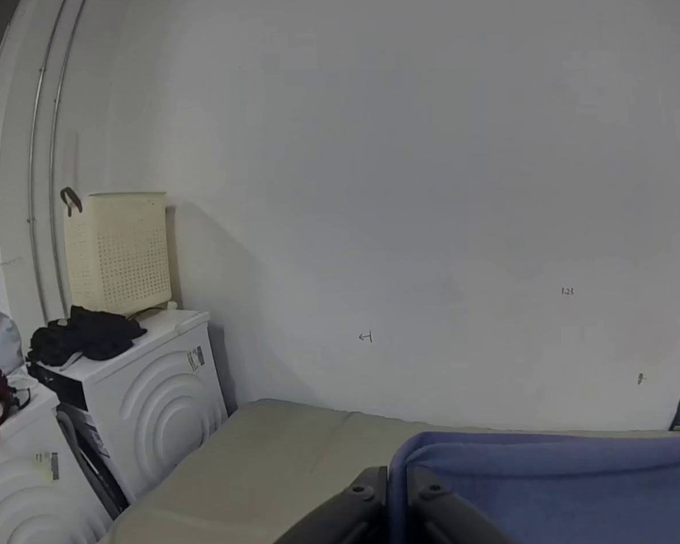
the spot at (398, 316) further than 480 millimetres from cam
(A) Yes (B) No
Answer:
(A)
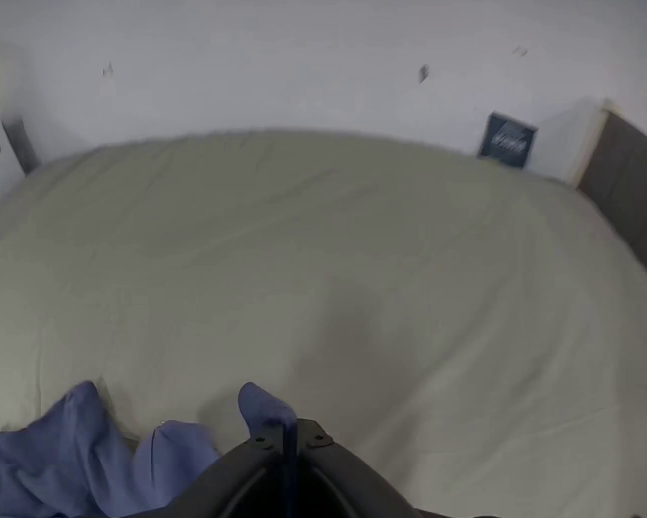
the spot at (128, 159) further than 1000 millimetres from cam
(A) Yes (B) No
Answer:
(B)
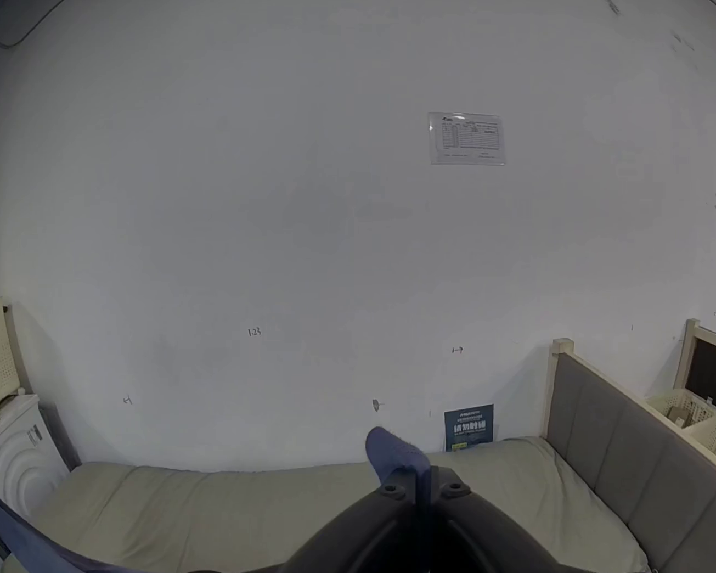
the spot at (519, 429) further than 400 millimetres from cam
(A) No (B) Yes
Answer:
(B)
